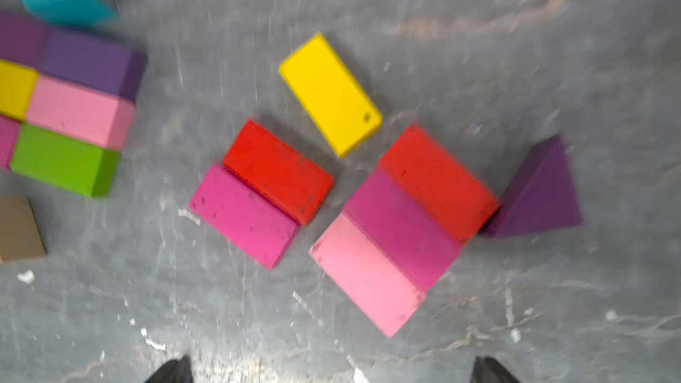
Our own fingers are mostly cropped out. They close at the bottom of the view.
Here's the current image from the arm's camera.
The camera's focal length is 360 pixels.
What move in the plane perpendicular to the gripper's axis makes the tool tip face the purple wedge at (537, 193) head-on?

About 9.6cm right and 0.3cm up.

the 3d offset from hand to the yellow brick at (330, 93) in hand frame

The move is 0.2cm left, 3.4cm up and 13.6cm forward.

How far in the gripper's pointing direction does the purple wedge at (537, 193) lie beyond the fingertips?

8.6cm ahead.

